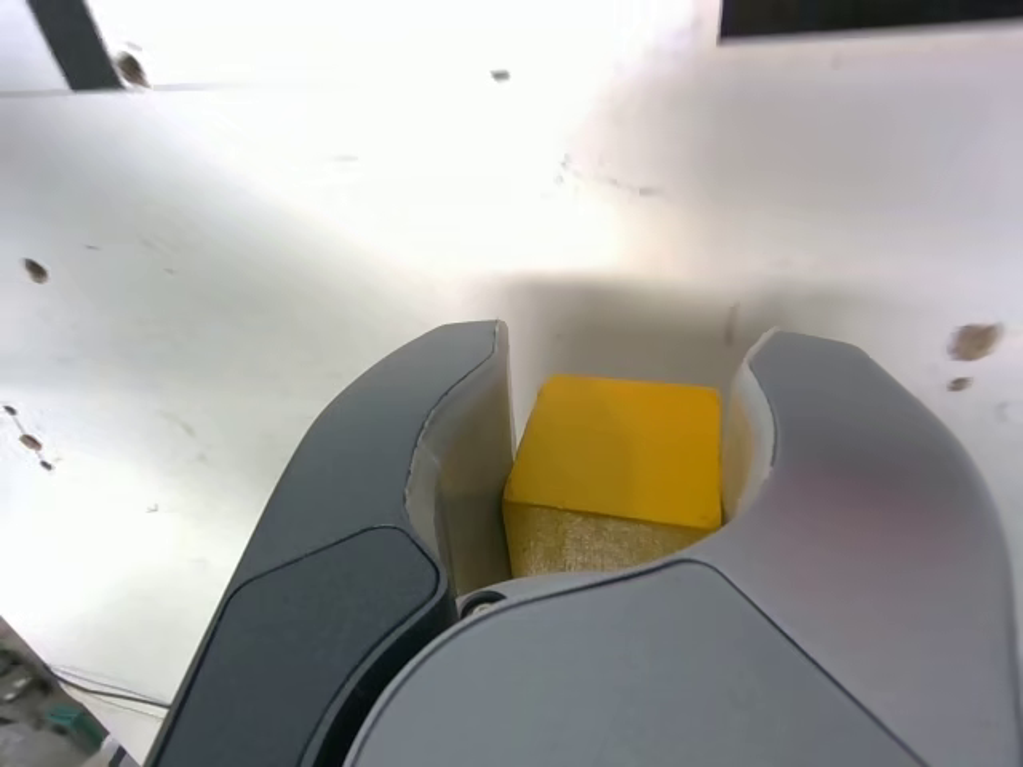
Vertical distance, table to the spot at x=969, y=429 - 0.0 cm
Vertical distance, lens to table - 16.9 cm
